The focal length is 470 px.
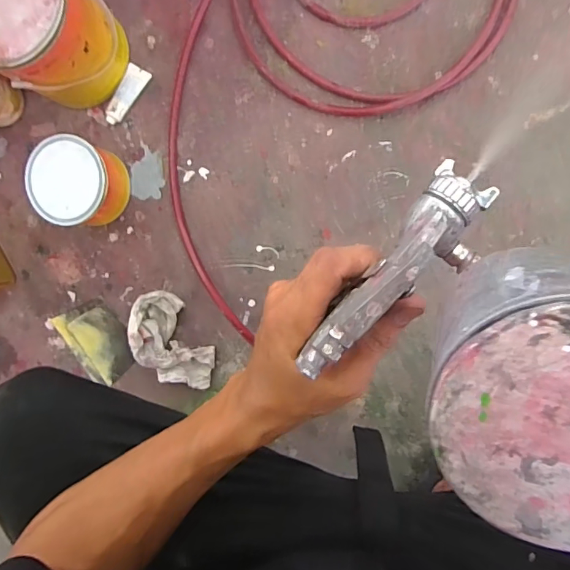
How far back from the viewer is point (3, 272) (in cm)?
74.1

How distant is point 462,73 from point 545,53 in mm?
111

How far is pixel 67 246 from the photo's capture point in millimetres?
739

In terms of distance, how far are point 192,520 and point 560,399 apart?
0.35m

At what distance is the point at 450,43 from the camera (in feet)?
2.10

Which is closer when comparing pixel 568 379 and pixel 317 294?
pixel 568 379

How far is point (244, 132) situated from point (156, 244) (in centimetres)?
21.8

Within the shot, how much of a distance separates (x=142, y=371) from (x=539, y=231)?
2.088 ft

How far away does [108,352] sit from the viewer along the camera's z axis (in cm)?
75.8

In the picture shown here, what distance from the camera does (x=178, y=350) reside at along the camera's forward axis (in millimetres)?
707

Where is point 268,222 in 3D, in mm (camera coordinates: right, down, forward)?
(-24, -93, 697)

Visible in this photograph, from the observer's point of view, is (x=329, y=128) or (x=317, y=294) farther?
(x=329, y=128)

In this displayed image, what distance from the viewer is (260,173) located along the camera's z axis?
27.24 inches

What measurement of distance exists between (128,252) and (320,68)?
0.40 metres

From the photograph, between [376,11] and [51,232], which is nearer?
[376,11]

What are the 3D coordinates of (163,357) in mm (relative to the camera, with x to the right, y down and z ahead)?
(-184, 109, 705)

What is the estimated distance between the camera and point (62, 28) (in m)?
0.56

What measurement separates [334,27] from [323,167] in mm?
195

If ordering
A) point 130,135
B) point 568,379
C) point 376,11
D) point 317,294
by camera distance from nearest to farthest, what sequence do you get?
1. point 568,379
2. point 317,294
3. point 376,11
4. point 130,135

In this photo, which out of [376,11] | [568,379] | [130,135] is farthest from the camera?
[130,135]

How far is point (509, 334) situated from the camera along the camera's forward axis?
0.13m

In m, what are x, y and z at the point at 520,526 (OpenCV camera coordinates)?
(0.072, 0.074, 0.143)

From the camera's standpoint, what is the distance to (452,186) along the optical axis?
0.788ft
